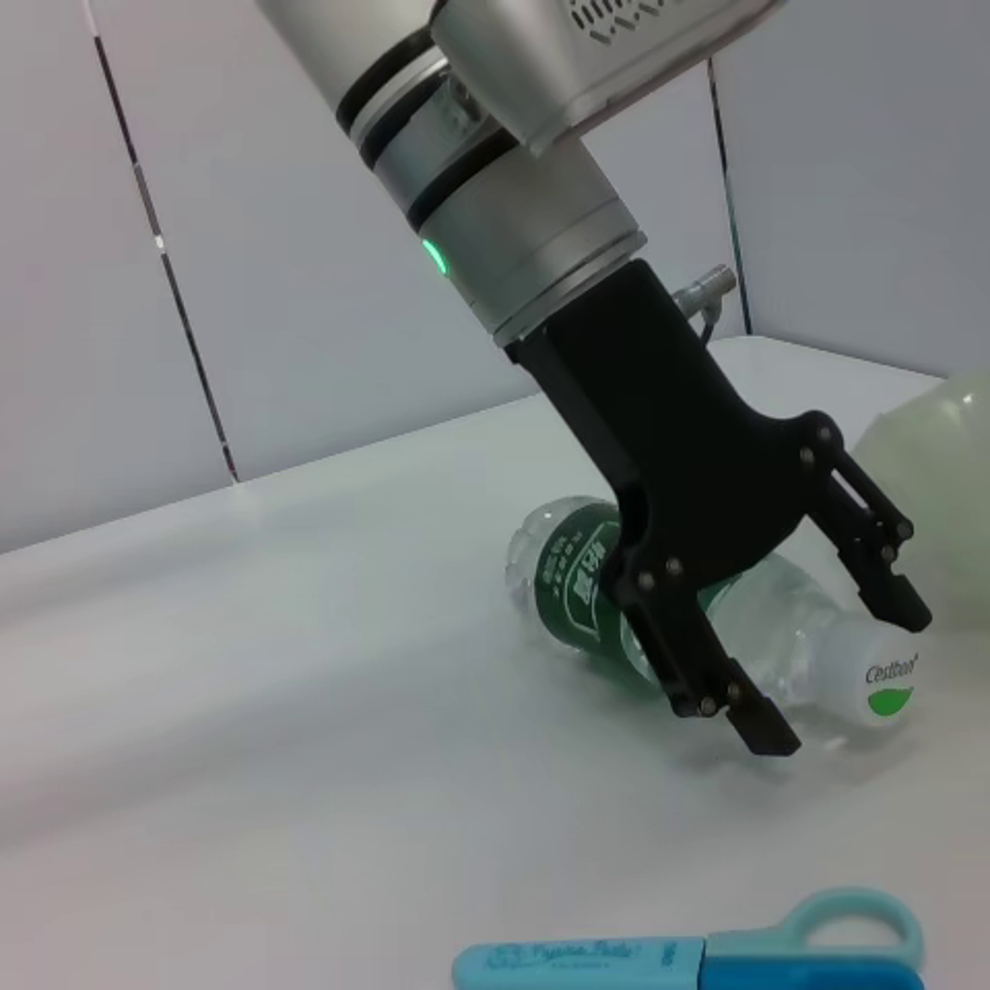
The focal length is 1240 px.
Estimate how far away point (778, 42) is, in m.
0.814
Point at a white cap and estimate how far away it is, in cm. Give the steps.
Pixel: (867, 665)
Edges: (816, 656), (913, 688)
Apparent span = sqrt((913 - 816)^2 + (688 - 656)^2) = 102 px
Actual span ≈ 3.1 cm
Depth = focal length * actual span / apparent span = 1240 * 3.1 / 102 = 37.7 cm
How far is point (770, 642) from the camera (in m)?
0.411
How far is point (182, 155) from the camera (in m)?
0.789
